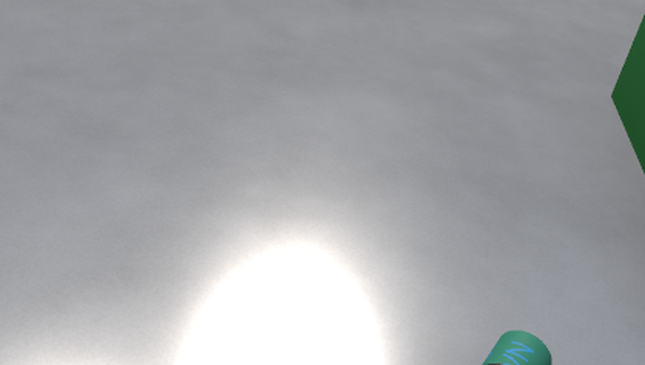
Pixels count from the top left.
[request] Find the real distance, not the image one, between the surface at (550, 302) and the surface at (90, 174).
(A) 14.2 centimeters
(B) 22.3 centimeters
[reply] A
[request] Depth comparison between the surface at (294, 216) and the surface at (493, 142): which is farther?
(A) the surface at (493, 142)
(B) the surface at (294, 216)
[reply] A
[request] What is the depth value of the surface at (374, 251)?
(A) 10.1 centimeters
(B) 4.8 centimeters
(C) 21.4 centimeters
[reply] C
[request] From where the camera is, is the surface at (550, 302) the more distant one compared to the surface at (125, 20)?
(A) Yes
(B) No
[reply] B
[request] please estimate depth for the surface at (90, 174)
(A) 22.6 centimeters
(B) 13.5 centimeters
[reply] A
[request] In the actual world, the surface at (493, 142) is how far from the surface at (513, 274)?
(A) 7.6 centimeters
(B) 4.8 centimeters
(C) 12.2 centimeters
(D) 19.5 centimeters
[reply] A
